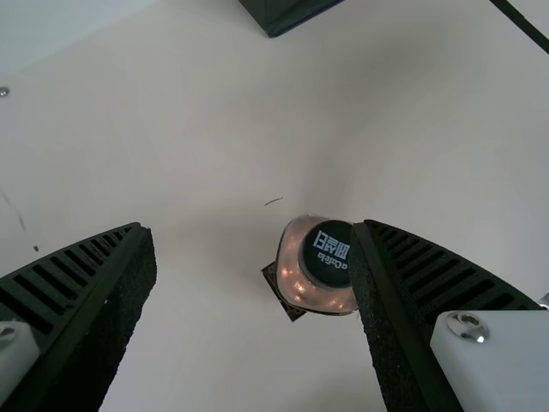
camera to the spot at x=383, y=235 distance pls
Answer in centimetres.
10.9 centimetres.
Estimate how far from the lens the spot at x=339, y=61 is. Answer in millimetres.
422 millimetres.
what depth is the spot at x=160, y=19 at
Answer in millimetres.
440 millimetres.
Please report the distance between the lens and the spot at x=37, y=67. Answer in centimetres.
41.8 centimetres.
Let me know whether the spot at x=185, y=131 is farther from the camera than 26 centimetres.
Yes.
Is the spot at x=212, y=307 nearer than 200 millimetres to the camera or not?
No.
